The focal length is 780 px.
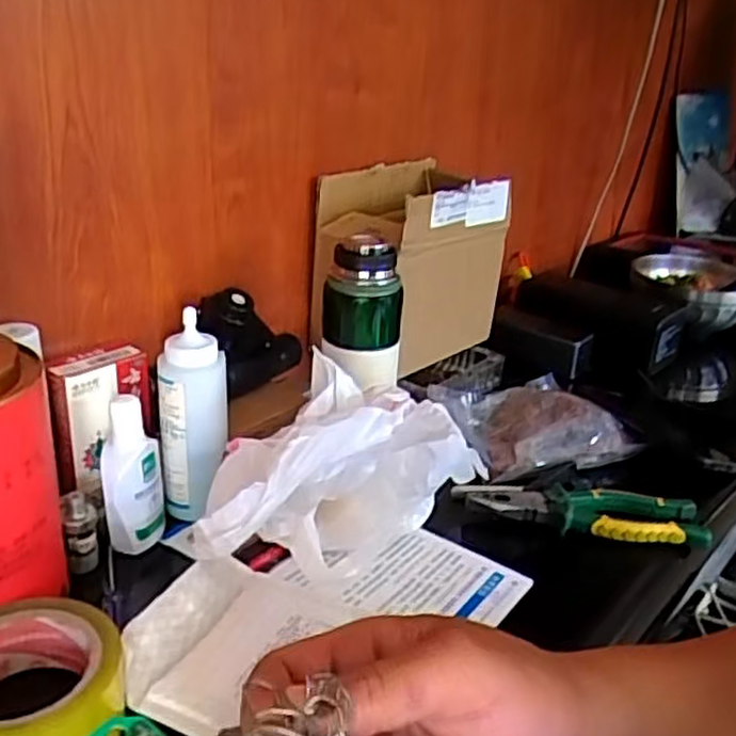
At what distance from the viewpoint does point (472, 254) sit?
78.6cm

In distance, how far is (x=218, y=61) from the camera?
61.8 centimetres

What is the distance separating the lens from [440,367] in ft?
2.753

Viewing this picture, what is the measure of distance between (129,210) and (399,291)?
0.223 metres

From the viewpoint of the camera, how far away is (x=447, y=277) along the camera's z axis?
77.2 centimetres

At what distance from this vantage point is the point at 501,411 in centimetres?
73.9

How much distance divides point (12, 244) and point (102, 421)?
143 millimetres

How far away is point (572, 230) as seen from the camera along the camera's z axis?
1186 millimetres

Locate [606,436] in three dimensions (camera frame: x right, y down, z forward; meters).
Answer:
(0.221, 0.064, 0.720)

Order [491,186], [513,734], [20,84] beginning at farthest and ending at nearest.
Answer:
[491,186], [20,84], [513,734]

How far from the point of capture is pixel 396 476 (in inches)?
21.06

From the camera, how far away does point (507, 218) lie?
81.2 cm

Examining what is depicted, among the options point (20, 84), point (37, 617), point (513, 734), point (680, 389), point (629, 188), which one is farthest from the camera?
point (629, 188)

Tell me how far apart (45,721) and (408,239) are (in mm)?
465

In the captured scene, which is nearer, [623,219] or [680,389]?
[680,389]

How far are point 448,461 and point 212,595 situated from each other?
0.185m

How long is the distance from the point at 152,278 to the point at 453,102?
396mm

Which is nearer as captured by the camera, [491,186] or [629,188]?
[491,186]

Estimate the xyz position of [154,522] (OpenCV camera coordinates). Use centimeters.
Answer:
(-15.8, 11.4, 57.5)

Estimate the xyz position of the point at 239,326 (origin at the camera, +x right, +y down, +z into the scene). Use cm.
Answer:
(-10.6, -3.4, 63.9)

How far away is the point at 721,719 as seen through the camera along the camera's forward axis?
1.012ft

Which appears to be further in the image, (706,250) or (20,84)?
(706,250)

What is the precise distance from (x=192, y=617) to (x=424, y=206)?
1.293 feet
